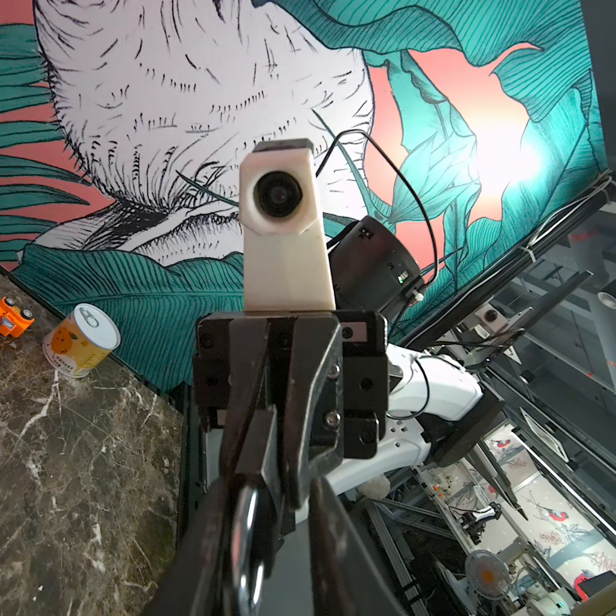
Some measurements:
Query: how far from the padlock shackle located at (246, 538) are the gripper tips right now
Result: Close to 15 mm.
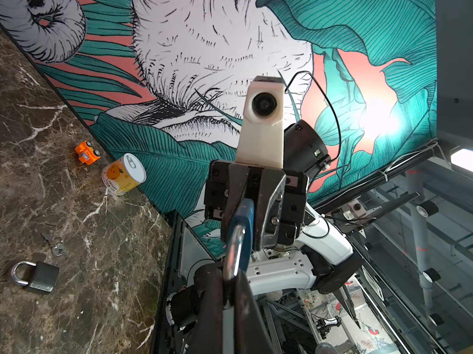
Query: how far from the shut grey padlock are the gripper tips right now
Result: Close to 301 mm.
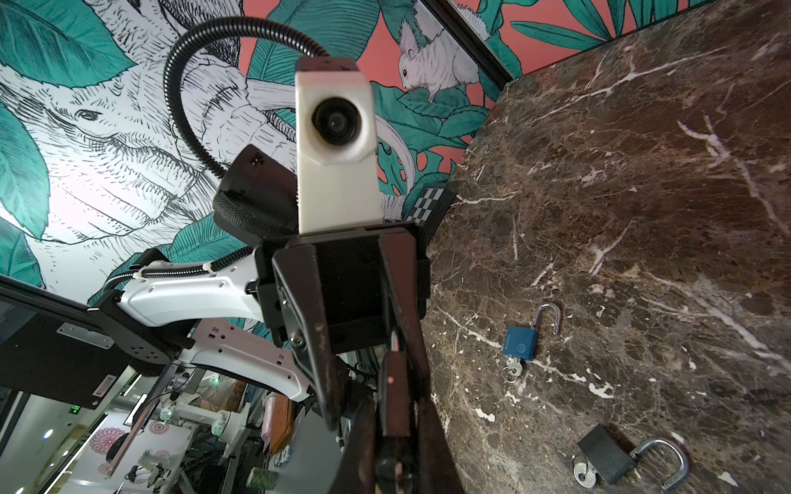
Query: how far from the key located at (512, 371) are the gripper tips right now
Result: Close to 298 mm.
